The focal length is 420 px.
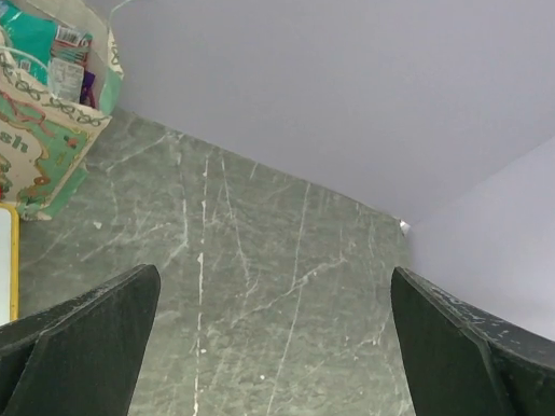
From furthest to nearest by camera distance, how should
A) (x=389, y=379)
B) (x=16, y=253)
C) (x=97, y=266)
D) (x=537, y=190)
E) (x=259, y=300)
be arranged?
1. (x=537, y=190)
2. (x=389, y=379)
3. (x=259, y=300)
4. (x=97, y=266)
5. (x=16, y=253)

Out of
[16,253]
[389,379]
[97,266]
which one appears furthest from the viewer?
[389,379]

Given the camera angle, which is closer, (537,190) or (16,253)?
(16,253)

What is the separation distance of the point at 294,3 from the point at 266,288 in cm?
49.4

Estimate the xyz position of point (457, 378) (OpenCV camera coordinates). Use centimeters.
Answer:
(4.2, 4.0, 9.4)

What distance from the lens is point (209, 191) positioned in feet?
2.774

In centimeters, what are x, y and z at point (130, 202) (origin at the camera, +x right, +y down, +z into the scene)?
(-25.0, -1.0, 73.0)

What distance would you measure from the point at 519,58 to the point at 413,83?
196 millimetres

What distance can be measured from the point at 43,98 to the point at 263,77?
42.6 centimetres

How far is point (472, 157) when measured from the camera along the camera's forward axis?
39.26 inches

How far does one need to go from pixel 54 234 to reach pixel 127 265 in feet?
0.372

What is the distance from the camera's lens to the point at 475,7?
69.6 centimetres

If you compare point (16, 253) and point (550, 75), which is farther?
point (550, 75)

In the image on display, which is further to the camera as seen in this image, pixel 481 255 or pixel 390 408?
pixel 481 255

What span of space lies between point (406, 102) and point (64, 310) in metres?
0.854

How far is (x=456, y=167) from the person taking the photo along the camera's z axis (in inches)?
40.24

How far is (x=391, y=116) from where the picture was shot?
887 mm

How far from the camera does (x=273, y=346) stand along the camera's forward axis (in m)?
0.735

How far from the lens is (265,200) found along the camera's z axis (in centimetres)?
92.3

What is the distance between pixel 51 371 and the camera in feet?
0.274

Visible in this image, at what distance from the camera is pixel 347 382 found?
0.786 metres

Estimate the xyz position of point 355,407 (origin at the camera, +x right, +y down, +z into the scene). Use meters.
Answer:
(0.145, 0.372, 0.763)

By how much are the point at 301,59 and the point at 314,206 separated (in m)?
0.358
